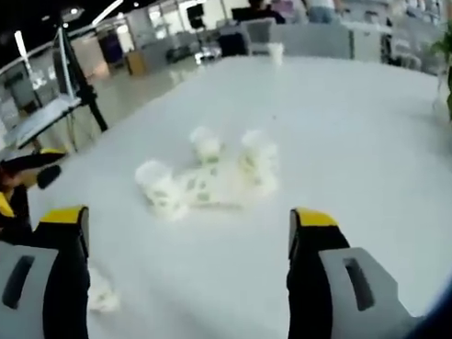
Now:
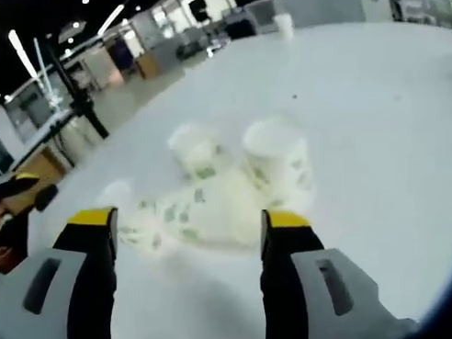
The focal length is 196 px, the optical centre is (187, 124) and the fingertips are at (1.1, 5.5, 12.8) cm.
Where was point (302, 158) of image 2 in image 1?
[275, 156]
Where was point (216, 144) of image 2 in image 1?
[222, 143]
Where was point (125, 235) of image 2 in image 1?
[157, 198]
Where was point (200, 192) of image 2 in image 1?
[214, 169]
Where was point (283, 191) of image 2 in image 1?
[262, 174]
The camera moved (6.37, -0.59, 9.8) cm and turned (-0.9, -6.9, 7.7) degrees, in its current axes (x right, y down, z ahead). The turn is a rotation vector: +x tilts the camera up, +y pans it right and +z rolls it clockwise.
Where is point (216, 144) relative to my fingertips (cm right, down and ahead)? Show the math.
Same point in image 1: (222, 143)
Lens distortion: small
Corrected for the turn = (222, 143) rotated by (0.9, 6.9, -7.7) degrees = (249, 134)
Parallax in x = 249 − 216 = 33 px
Pixels from centre = 249 − 187 = 62 px
Depth = (focal length × move right − pixels from centre × move ahead) / parallax = (196 × 6.37 − 62 × 9.8) / 33 = (1248.52 − 607.6) / 33 = 640.92 / 33 = 19.4 cm
Right of the camera = (x − centre x) × depth / focal length = (216 − 187) × 19.4 / 196 = 2.9 cm
Down from the camera = (y − centre y) × depth / focal length = (144 − 124) × 19.4 / 196 = 2.0 cm
From the fingertips = (right, down, depth) − fingertips = (2.9, 2.0, 19.4) − (1.1, 5.5, 12.8) = (1.8, -3.5, 6.6) cm
Between the fingers? no
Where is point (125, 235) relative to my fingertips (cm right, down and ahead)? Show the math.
Same point in image 1: (157, 198)
Lens distortion: too large to triangulate
Depth by eye ≈ 16.1 cm
Right of the camera ≈ -6.1 cm
Down from the camera ≈ 10.8 cm
From the fingertips = (right, down, depth) − fingertips = (-6.1, 10.8, 16.1) − (1.1, 5.5, 12.8) = (-7.2, 5.3, 3.3) cm
Between the fingers? no
